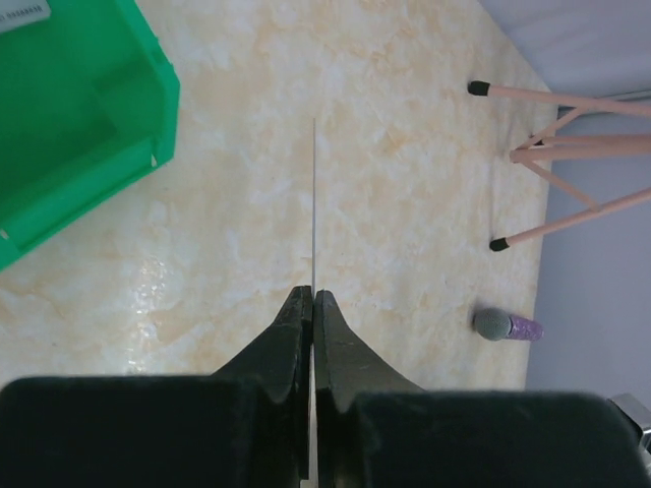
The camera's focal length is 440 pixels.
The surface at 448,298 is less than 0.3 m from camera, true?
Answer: No.
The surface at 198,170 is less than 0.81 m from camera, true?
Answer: Yes.
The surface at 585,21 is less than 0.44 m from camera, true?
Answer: No.
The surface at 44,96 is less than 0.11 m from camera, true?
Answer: No.
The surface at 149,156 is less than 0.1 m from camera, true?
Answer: No.
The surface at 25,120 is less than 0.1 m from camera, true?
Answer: No.
